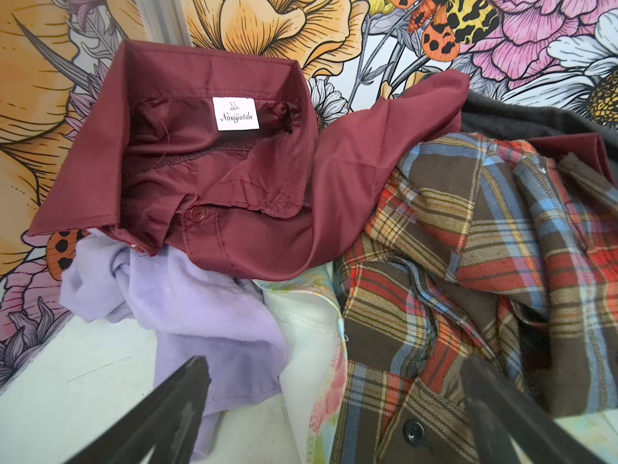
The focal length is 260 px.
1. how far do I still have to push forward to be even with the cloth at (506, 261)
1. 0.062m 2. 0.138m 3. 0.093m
1.
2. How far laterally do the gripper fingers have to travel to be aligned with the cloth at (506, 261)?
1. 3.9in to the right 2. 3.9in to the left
1.
